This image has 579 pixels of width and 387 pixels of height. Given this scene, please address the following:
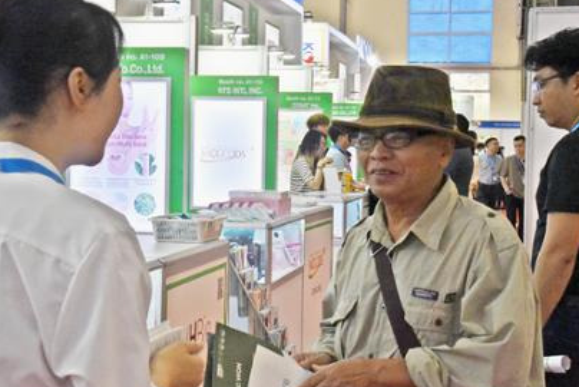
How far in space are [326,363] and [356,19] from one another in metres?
22.2

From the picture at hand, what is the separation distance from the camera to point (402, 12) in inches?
913

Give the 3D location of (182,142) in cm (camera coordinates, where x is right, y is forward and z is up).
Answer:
(-70, 613, 33)

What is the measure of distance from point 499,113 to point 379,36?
3.54 metres

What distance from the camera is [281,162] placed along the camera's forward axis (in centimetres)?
1197

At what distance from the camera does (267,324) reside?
13.7 feet

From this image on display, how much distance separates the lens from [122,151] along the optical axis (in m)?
6.19

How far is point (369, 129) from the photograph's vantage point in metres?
1.92

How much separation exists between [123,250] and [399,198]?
2.85 feet

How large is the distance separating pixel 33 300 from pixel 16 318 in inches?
1.3

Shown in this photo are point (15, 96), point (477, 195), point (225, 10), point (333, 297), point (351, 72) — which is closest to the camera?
point (15, 96)

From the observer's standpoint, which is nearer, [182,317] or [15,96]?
[15,96]

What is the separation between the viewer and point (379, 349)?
1.89 m

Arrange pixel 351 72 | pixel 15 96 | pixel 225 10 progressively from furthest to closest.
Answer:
1. pixel 351 72
2. pixel 225 10
3. pixel 15 96

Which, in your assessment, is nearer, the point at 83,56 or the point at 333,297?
the point at 83,56

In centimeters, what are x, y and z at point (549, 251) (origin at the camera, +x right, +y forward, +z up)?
(69, 256, -15)

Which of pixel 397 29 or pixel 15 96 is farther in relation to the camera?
pixel 397 29

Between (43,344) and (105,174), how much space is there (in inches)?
205

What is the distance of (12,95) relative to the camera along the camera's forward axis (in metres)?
1.23

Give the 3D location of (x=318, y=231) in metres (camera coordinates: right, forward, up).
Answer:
(0.16, 5.34, -0.21)

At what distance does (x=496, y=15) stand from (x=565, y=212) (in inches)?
829

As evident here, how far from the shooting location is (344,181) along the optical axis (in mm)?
8522

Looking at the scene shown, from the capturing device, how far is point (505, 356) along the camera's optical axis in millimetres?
1758
